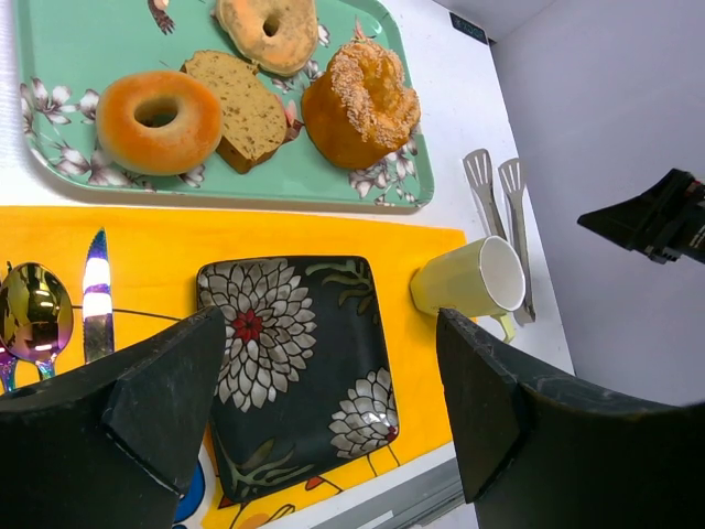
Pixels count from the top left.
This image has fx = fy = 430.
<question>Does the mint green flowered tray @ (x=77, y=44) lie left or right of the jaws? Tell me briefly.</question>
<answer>Left, judging by the image.</answer>
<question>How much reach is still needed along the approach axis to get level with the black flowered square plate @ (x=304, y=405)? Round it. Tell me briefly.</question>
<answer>Roughly 0.07 meters ahead of the tips.</answer>
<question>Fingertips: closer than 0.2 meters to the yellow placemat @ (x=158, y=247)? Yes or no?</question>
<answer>no</answer>
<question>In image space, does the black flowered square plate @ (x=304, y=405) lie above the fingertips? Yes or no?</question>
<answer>No.</answer>
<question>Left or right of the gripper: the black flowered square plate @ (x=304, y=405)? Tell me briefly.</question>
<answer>Left, as far as I can tell.</answer>
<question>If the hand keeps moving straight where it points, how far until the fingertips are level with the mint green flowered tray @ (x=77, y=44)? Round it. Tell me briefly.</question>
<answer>Around 0.28 meters to go.</answer>
